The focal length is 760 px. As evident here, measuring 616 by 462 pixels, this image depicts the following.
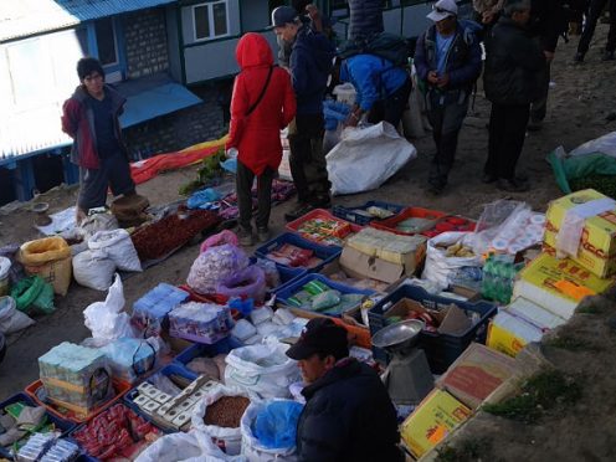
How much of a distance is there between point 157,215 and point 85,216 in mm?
721

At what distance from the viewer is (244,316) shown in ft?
18.3

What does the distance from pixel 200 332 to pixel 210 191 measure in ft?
10.1

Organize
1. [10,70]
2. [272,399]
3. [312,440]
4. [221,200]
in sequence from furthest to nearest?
[10,70] > [221,200] > [272,399] > [312,440]

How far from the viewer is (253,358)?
4.74m

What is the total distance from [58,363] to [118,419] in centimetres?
52

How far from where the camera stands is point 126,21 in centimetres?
1640

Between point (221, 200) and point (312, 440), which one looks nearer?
point (312, 440)

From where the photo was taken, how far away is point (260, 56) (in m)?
6.20

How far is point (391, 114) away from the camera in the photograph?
8.01m

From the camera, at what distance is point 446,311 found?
501cm

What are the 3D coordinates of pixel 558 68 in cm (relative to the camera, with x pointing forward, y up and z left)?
(1109, 233, -360)

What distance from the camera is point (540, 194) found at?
709cm

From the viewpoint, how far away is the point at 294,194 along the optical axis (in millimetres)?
7903

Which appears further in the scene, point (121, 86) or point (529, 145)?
point (121, 86)

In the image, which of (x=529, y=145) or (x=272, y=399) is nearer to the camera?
(x=272, y=399)

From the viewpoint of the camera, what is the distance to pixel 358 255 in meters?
6.10

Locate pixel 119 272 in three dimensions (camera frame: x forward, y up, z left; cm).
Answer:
(676, -37, 169)

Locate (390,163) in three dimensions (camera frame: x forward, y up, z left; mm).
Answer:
(7728, 684, -833)

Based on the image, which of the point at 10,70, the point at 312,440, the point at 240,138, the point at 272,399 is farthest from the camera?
the point at 10,70

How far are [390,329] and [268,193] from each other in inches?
105

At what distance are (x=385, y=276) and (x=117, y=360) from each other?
2.18 metres

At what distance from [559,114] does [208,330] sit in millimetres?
5808
